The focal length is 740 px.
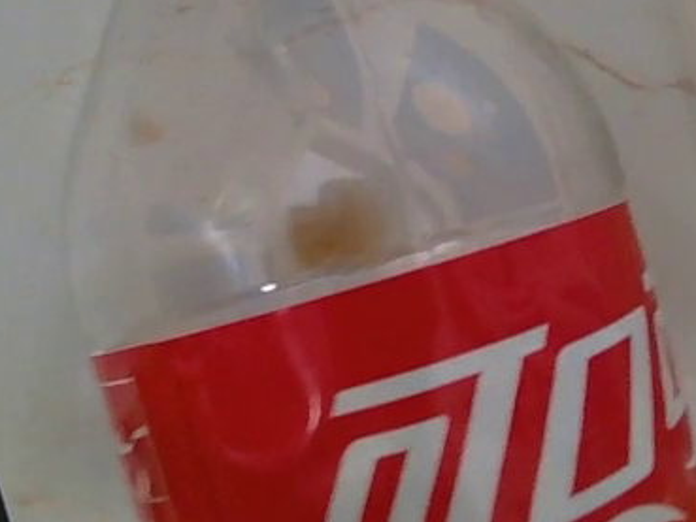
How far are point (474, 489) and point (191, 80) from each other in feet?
0.276

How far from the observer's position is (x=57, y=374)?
11.5 cm

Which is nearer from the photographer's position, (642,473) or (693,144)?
(642,473)

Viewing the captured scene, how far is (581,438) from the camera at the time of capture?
0.059m

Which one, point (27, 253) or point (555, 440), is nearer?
point (555, 440)

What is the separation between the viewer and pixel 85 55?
11.7 cm

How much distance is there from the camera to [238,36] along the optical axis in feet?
0.390

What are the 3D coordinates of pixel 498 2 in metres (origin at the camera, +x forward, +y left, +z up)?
(0.123, -0.025, 0.043)

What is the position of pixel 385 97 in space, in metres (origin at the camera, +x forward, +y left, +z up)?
(0.121, -0.006, 0.027)

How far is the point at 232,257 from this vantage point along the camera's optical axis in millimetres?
118

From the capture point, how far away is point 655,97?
12.5 cm

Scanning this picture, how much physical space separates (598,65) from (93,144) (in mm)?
84

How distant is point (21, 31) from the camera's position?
116mm

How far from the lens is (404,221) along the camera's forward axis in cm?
12.1

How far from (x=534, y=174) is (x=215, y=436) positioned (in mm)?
80

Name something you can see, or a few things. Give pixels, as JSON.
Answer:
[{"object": "clear cola bottle", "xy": [391, 407]}]
